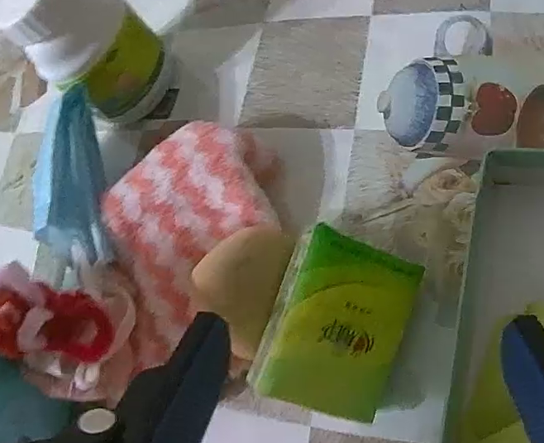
Question: Estimate the distance from the camera to the table at pixel (318,65). Give it in cm. Answer in a sentence.
Answer: It's roughly 25.1 cm from the lens.

Question: Do you think the tissue pack at pixel (343,331) or pixel (417,94) is closer to the camera? Answer in a sentence.
Answer: The tissue pack at pixel (343,331) is closer.

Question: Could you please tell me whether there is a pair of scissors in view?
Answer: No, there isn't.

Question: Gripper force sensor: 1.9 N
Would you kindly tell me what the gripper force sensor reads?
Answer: The gripper force sensor reads 1.9 N.

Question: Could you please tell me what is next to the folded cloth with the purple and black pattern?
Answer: The folded cloth is actually pink and white, and a rounded beige object is next to it.

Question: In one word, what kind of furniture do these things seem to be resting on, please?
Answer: Table

